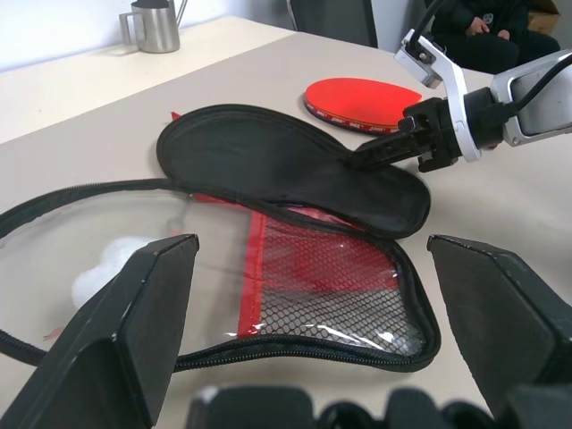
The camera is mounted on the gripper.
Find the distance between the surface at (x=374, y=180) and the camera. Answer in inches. approx. 13.1in
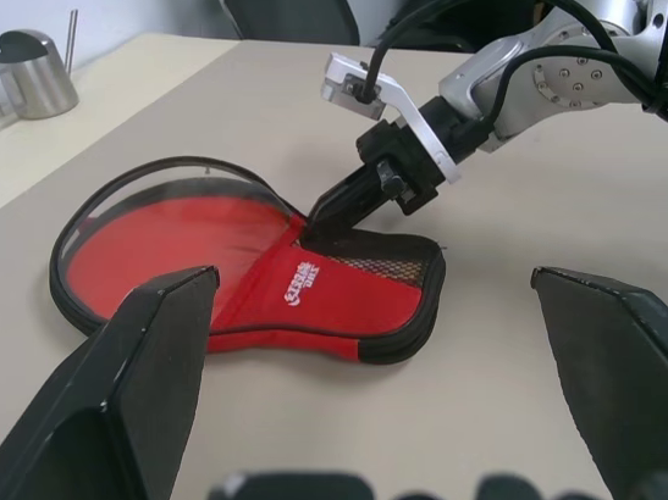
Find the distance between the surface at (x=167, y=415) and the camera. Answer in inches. approx. 2.9in
